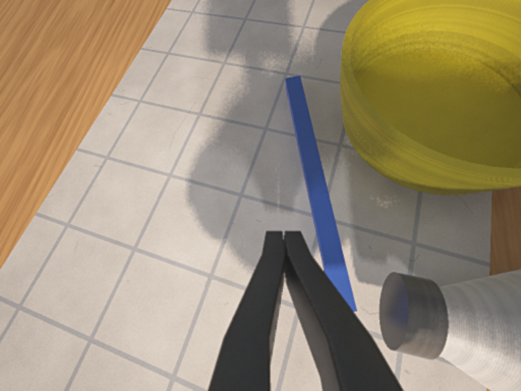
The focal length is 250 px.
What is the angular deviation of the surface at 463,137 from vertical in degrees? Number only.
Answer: 90
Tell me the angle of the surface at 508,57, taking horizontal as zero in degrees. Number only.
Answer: 75
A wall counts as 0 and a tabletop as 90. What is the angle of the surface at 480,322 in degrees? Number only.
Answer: 65
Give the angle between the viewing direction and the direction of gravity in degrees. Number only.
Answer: 21
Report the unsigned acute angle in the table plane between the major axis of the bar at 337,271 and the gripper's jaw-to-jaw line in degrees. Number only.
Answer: 83
